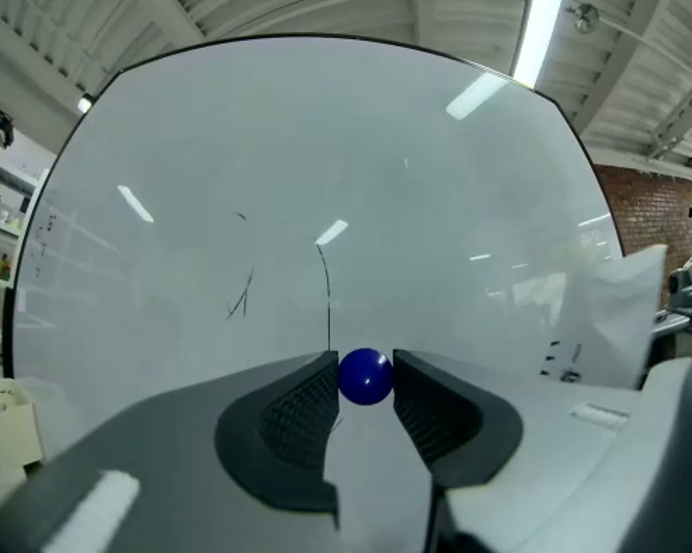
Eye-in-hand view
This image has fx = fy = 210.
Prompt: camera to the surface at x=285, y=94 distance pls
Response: approx. 23.3 cm

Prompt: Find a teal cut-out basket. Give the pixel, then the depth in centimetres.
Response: I don't see any teal cut-out basket in this image.

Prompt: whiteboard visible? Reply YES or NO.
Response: YES

